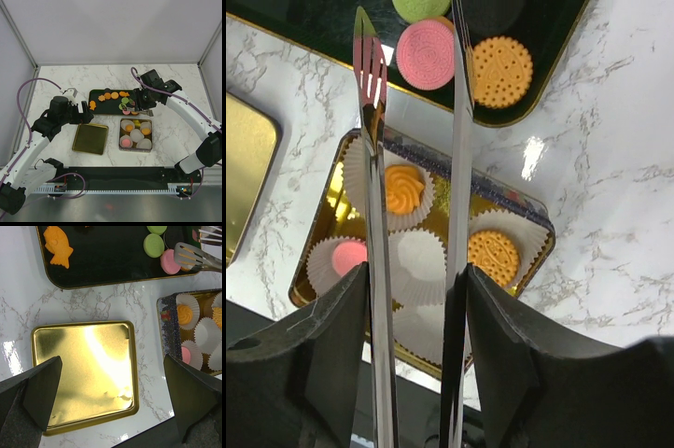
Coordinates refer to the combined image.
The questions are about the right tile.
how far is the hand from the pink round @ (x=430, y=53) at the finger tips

About 17.2 centimetres

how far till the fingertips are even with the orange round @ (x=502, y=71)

About 16.6 centimetres

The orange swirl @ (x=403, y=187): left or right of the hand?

Left

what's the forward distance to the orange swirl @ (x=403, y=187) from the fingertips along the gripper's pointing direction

About 13.3 centimetres

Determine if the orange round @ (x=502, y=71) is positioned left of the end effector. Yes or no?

No

